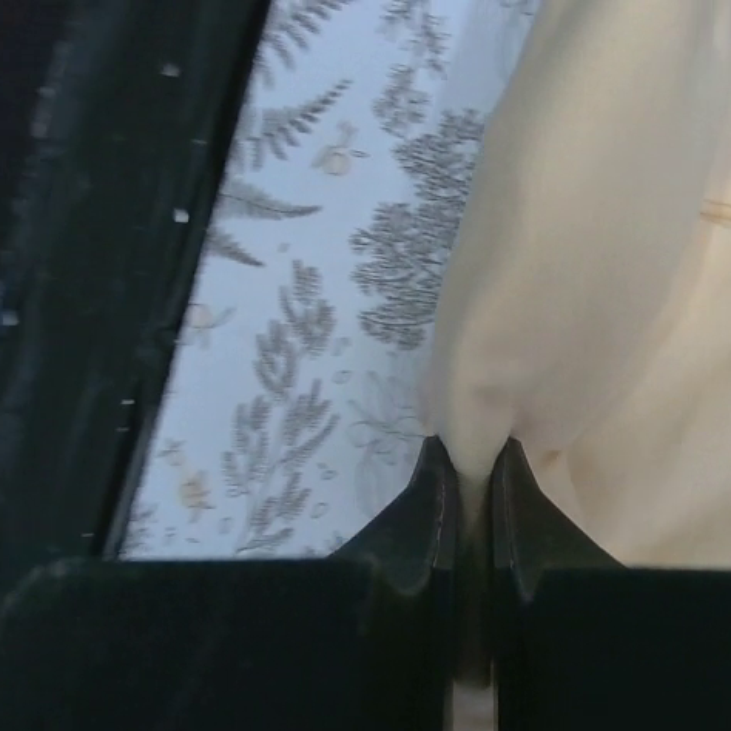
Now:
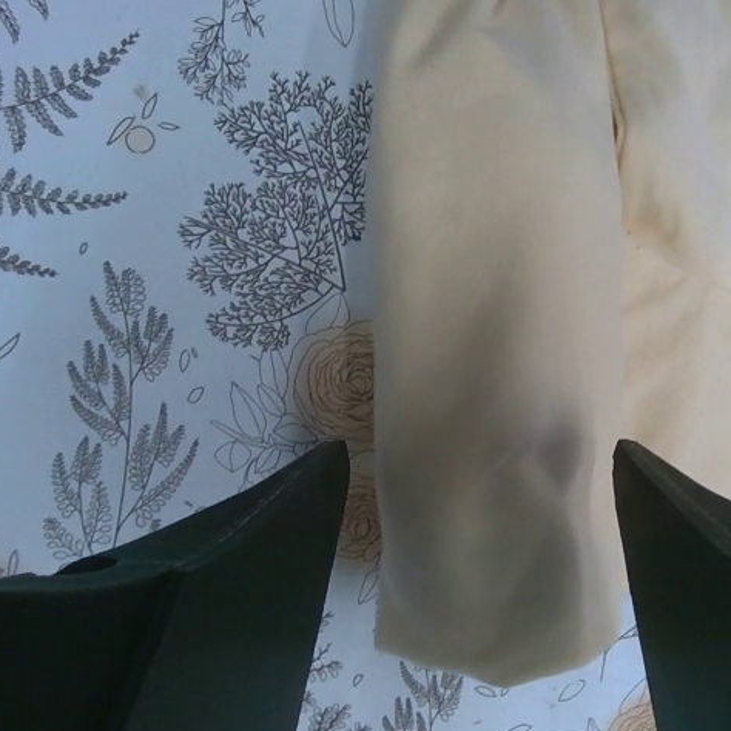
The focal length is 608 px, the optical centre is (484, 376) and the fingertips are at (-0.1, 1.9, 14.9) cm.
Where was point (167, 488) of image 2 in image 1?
[309, 449]
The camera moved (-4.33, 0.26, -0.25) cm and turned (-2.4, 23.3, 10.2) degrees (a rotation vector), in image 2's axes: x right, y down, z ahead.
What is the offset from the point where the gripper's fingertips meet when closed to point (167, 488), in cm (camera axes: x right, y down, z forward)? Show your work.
In image 1: (309, 449)
Lens distortion: small
With the camera's turn undone = (309, 449) rotated by (2.4, -23.3, -10.2) degrees = (8, 499)
Shift in x = 8 - 167 = -159 px
Pixels from centre = 8 - 484 = -476 px
Depth = (focal length * move right - pixels from centre * move ahead) / shift = (608 * (-4.33) - (-476) * (-0.25)) / (-159) = (-2632.64 - 119) / (-159) = -2751.64 / (-159) = 17.3 cm
Right of the camera = (x - centre x) * depth / focal length = (167 - 484) * 17.3 / 608 = -9.0 cm
Down from the camera = (y - centre y) * depth / focal length = (488 - 376) * 17.3 / 608 = 3.2 cm
From the fingertips = (right, down, depth) - fingertips = (-9.0, 3.2, 17.3) - (-0.1, 1.9, 14.9) = (-8.9, 1.3, 2.4) cm
If I closed now, would that point be between the fingertips? no
